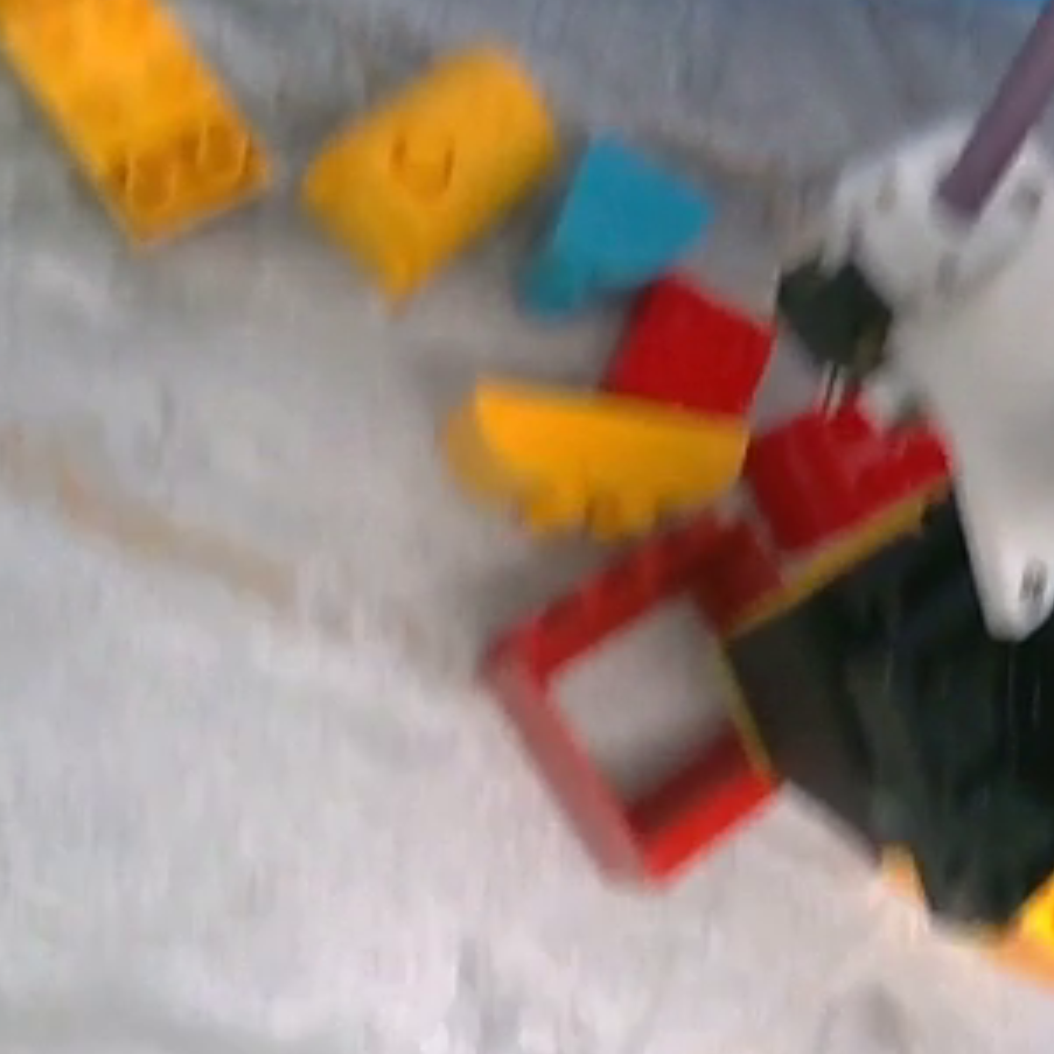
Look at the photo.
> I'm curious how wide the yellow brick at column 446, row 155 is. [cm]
3.2 cm
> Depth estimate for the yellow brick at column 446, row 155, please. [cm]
28.5 cm
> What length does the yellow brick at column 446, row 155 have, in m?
0.054 m
